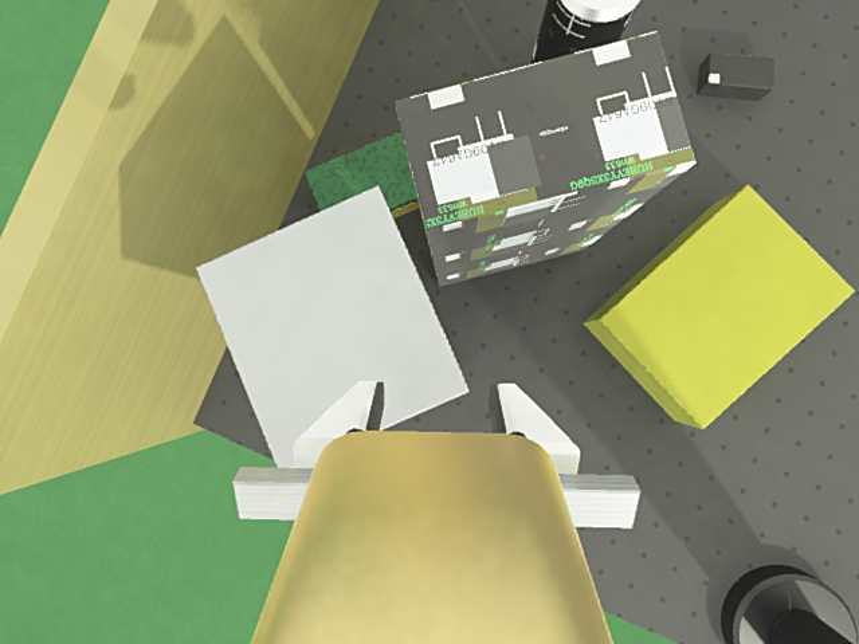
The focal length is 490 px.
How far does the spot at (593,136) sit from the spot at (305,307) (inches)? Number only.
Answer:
5.8
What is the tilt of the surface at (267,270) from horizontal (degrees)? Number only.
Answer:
0
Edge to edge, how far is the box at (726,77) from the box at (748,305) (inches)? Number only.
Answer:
3.5
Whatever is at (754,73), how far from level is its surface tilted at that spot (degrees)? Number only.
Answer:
0
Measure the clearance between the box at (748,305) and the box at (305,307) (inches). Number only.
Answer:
4.2
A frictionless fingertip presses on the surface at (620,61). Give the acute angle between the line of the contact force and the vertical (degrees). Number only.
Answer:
0
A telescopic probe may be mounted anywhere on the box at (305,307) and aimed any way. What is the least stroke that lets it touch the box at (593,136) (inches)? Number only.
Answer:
0.5
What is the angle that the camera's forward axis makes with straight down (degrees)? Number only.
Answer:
4
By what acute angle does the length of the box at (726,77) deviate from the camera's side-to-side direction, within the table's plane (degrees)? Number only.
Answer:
7
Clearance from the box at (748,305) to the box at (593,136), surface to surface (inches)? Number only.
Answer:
1.7
